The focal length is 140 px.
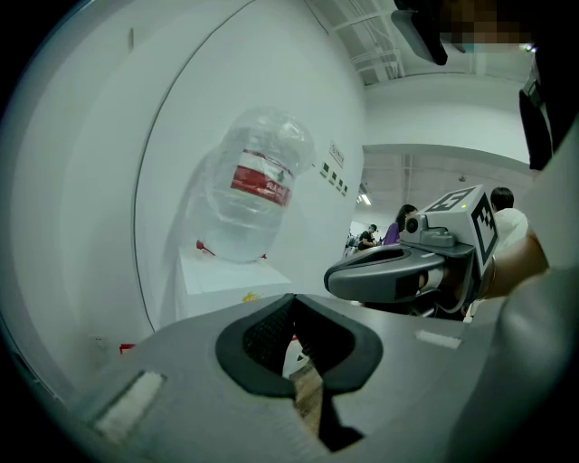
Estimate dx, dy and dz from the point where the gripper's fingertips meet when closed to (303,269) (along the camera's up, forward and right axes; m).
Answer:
(-0.237, 0.840, 0.081)

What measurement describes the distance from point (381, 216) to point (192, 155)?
6.08m

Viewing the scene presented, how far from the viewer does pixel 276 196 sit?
336 millimetres

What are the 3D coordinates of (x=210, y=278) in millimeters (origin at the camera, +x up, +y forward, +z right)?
(-110, 267, -179)

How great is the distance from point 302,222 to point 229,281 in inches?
24.09

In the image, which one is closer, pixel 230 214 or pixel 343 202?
pixel 230 214

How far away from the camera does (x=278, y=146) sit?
29.8cm

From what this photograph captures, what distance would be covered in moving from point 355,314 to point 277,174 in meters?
0.32

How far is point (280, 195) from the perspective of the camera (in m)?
0.34

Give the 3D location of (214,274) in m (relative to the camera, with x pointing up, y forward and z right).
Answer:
(-0.106, 0.287, -0.178)

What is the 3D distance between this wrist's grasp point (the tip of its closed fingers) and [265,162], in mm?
287

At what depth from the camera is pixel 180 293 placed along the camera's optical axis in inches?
10.90

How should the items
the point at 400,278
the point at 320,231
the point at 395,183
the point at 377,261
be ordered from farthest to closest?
the point at 395,183 → the point at 320,231 → the point at 377,261 → the point at 400,278

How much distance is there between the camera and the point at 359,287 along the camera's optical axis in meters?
0.10

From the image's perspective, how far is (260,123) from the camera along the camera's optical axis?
278 mm

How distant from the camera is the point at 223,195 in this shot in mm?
281

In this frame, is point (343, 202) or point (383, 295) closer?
point (383, 295)

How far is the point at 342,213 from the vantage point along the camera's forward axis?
4.047ft

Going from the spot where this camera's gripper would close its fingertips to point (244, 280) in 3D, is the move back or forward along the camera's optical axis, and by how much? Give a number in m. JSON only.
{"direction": "forward", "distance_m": 0.200}

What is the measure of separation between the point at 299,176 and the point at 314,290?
0.96m

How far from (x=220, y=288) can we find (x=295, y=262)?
64.7cm

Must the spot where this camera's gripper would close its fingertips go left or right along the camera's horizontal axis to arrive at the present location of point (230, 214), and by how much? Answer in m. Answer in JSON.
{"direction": "left", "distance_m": 0.143}

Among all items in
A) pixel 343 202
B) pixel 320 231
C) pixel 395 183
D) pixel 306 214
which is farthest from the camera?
pixel 395 183

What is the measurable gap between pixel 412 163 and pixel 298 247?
3971 millimetres

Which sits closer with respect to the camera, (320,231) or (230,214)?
(230,214)

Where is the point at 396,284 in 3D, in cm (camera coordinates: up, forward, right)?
(-4.2, 8.5, 8.1)

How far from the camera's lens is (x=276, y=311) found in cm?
8.1
